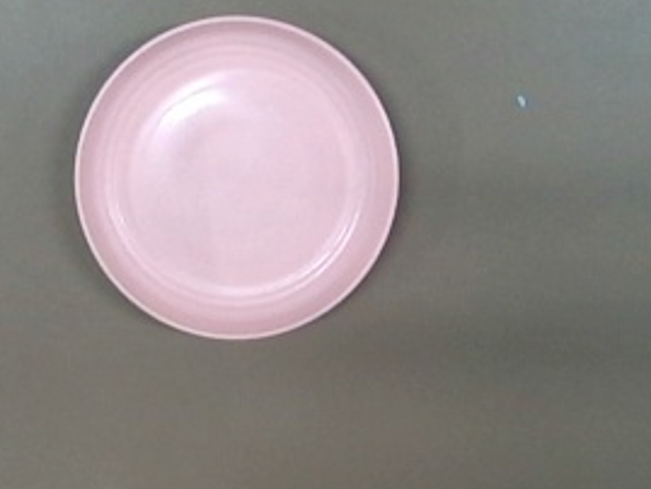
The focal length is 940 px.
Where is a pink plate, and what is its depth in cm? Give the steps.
Location: (235, 146)
Endpoints: (76, 177), (398, 177)
Size in the image = 398 − 76 = 322 px
Physical size ≈ 20.0 cm
Depth = focal length × physical size / size in the image = 940 × 20.0 / 322 = 58.4 cm
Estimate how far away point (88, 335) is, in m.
0.626
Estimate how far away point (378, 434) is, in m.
0.637
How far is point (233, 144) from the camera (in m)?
0.590
